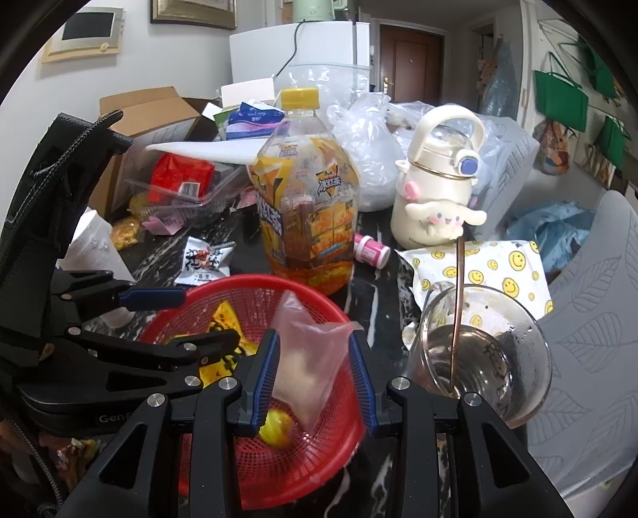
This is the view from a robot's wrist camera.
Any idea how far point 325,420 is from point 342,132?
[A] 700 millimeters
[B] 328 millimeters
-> B
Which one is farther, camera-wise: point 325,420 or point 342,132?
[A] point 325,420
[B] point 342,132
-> B
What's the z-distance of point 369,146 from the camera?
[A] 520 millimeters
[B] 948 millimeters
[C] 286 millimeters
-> C
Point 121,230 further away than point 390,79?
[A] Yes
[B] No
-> B
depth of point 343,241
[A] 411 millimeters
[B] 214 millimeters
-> B
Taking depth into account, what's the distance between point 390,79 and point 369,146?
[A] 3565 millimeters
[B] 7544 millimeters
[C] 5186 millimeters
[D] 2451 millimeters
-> A
